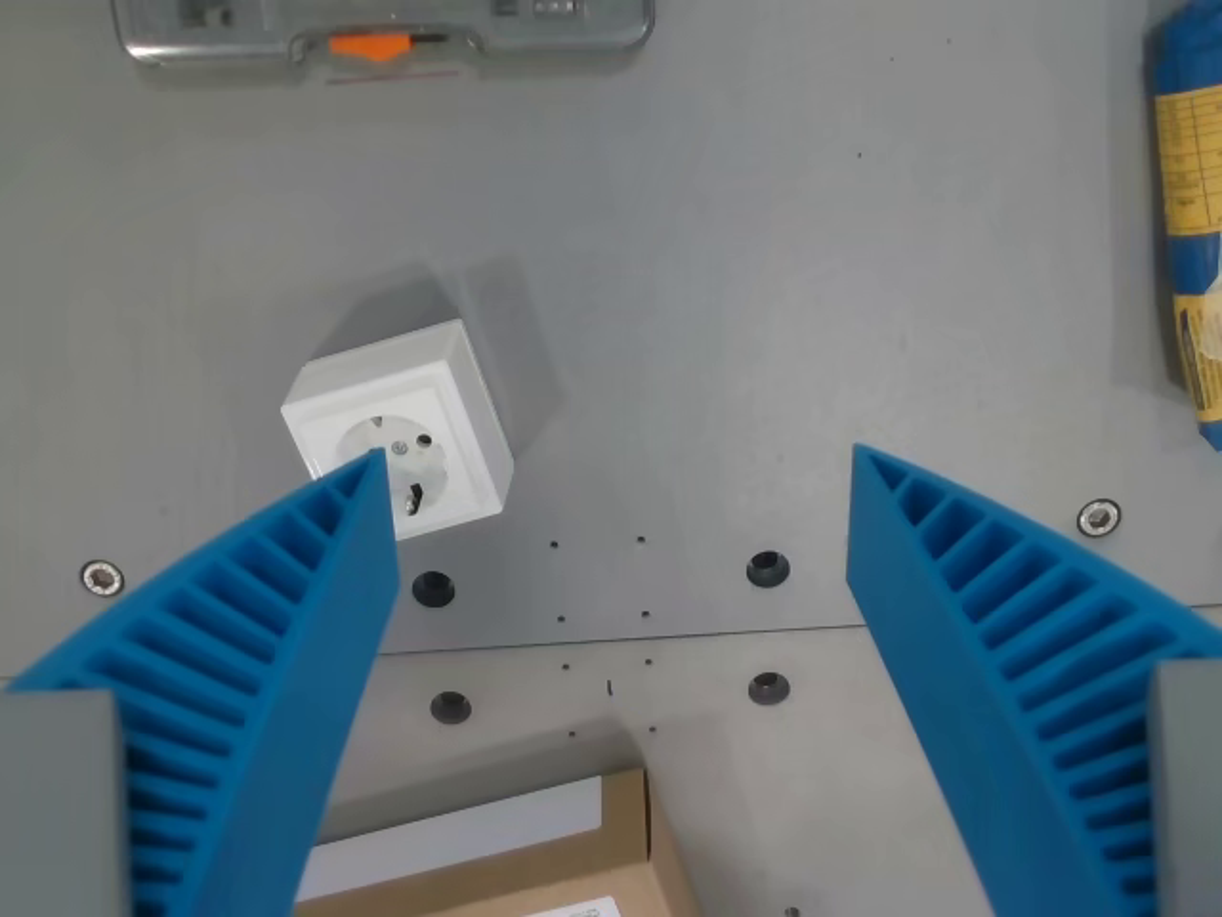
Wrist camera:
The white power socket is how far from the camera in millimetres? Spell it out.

Three hundred ninety-five millimetres.

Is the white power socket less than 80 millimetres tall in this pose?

Yes.

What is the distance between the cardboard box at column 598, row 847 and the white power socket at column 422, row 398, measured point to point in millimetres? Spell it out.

Two hundred eight millimetres.

